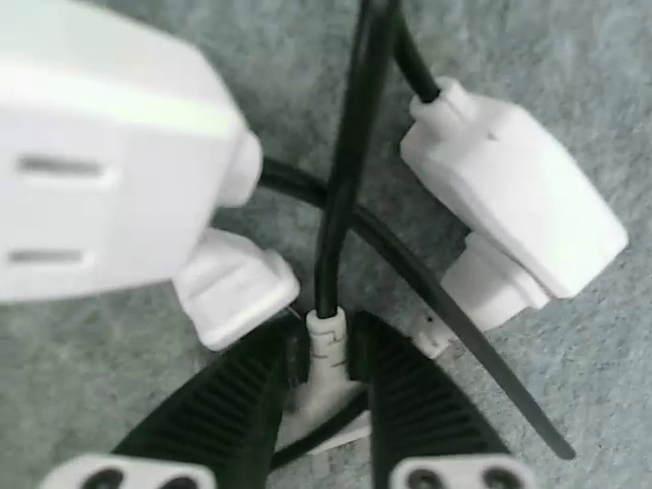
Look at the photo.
i need the depth for the held plug near (325, 351) -> Close to 11.0 cm.
i need the depth for the small plug near (235, 289) -> Close to 8.8 cm.
i need the depth for the spot at pixel (250, 306) -> Close to 8.9 cm.
i need the depth for the spot at pixel (597, 303) -> Close to 17.0 cm.
